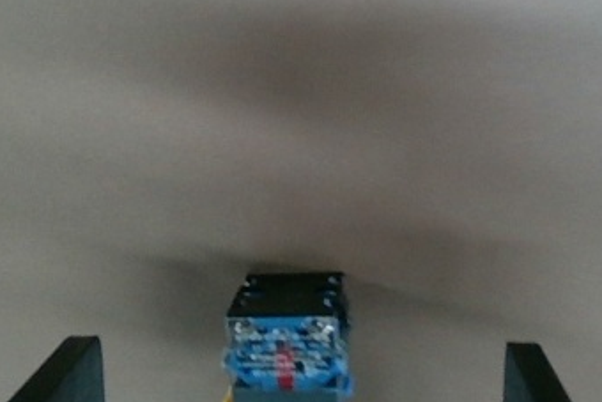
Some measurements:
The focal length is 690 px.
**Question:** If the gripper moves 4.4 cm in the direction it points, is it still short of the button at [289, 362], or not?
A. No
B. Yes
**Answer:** A.

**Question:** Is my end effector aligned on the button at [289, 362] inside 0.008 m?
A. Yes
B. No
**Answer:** B.

